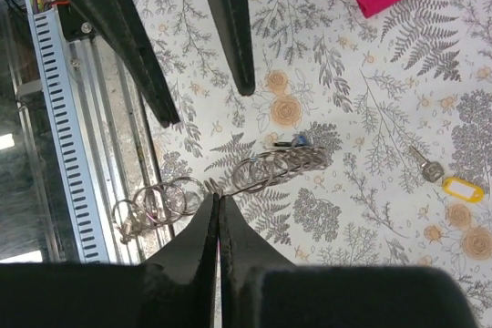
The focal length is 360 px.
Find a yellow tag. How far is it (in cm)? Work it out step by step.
Location: (456, 187)
Edge pixels: (443, 182), (482, 197)
Size in pixels = sqrt((482 - 443)**2 + (197 - 182)**2) = 42 px
Physical size ~ 5.0 cm
Distance from the camera = focal length * physical size / size in pixels = 360 * 5.0 / 42 = 42.9 cm
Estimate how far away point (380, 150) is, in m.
0.451
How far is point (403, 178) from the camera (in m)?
0.447
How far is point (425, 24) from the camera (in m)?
0.454
